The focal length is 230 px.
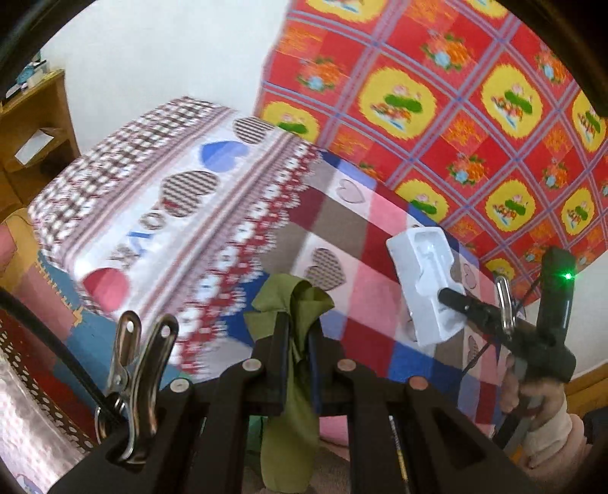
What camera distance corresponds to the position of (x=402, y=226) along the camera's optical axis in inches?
14.00

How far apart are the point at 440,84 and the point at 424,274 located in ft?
0.921

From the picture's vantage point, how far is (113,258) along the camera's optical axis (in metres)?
0.190

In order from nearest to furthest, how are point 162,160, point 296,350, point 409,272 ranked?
point 296,350 → point 409,272 → point 162,160

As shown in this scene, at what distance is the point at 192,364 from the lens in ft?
0.575

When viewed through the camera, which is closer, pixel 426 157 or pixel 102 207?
pixel 102 207

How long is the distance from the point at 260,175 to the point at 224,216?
0.298 ft

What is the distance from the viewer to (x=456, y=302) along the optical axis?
179 millimetres

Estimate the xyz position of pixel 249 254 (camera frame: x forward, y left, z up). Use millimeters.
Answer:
(246, 49, 6)

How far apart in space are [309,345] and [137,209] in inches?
9.92

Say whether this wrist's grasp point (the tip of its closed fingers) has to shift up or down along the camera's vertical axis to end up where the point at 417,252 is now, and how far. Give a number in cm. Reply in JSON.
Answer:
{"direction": "up", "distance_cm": 4.1}

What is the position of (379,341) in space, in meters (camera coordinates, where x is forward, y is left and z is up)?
(0.243, -0.097, -0.092)

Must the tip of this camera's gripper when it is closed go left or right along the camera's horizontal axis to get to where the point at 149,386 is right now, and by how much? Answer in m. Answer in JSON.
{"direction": "left", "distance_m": 0.046}

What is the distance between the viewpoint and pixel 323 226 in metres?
0.298

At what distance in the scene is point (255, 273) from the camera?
0.238 meters

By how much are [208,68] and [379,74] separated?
0.318 m

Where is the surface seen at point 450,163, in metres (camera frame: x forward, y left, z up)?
(0.307, -0.265, 0.165)

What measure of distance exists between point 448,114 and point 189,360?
0.455 m

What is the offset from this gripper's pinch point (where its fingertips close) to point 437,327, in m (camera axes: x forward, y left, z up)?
(0.032, -0.119, -0.022)

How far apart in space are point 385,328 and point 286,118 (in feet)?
1.233

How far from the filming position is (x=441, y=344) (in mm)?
268

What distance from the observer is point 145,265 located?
202 millimetres

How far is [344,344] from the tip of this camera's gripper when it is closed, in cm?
12.3

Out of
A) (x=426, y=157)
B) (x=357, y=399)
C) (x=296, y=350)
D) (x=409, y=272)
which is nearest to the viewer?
(x=357, y=399)

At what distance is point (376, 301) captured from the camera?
0.879 feet

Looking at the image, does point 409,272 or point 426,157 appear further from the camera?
point 426,157

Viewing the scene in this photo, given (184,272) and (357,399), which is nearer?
(357,399)
